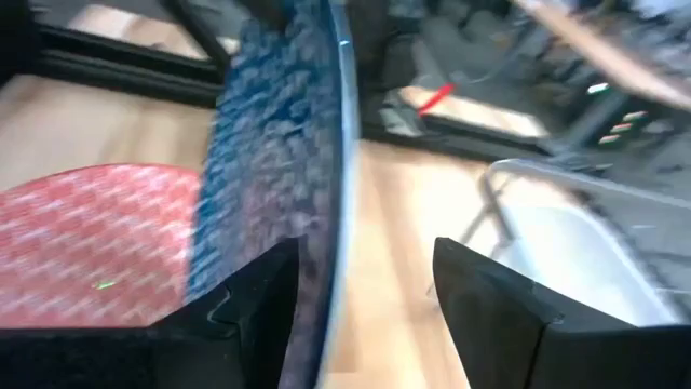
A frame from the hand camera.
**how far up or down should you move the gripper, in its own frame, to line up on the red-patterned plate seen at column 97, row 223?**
47 millimetres down.

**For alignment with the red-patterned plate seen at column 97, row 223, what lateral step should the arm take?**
178 millimetres left.

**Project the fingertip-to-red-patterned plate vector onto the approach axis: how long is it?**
118 millimetres.

